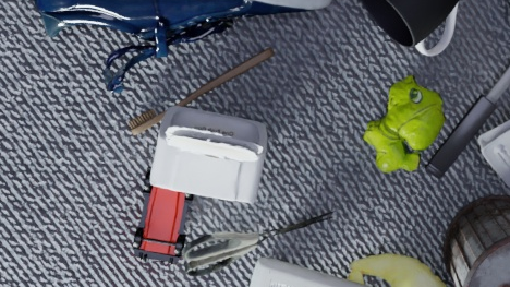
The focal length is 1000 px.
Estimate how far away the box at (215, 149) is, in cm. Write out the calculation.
Edge pixels: (155, 145), (263, 165)
Real size across the view ≈ 10.5 cm
Size in pixels = sqrt((263 - 155)^2 + (165 - 145)^2) = 110 px
Depth = focal length * real size / size in pixels = 1000 * 10.5 / 110 = 95.5 cm
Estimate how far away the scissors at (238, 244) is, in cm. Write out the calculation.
Edge pixels: (189, 275), (331, 212)
Real size across the view ≈ 15.9 cm
Size in pixels = sqrt((331 - 189)^2 + (275 - 212)^2) = 155 px
Depth = focal length * real size / size in pixels = 1000 * 15.9 / 155 = 102.6 cm
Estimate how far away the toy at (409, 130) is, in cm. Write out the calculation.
Edge pixels: (431, 90), (380, 171)
Real size across the view ≈ 10.1 cm
Size in pixels = sqrt((431 - 380)^2 + (171 - 90)^2) = 96 px
Depth = focal length * real size / size in pixels = 1000 * 10.1 / 96 = 105.2 cm
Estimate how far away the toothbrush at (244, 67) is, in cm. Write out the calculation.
Edge pixels: (129, 130), (270, 47)
Real size across the view ≈ 16.8 cm
Size in pixels = sqrt((270 - 129)^2 + (130 - 47)^2) = 164 px
Depth = focal length * real size / size in pixels = 1000 * 16.8 / 164 = 102.4 cm
